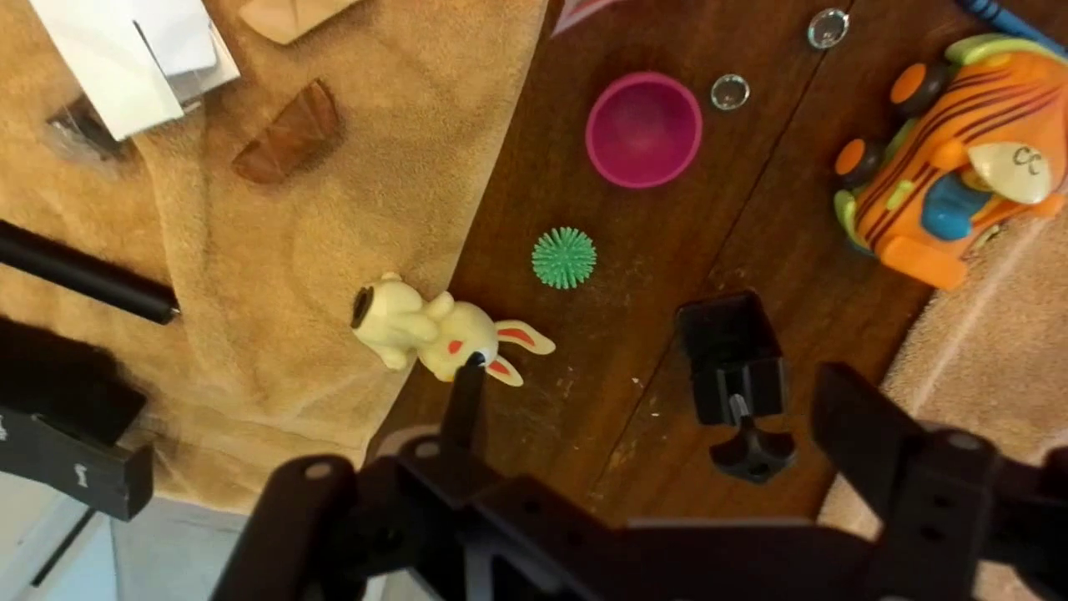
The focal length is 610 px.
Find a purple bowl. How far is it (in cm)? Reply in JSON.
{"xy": [645, 128], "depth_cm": 34.0}
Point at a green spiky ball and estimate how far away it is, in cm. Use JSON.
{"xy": [565, 258], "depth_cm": 36.8}
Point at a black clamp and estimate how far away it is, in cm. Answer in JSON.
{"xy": [725, 358], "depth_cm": 37.9}
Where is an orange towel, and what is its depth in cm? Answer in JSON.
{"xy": [400, 191], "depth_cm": 37.2}
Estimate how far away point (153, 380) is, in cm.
46.8
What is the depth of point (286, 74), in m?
0.331
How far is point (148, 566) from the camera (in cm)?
212.9
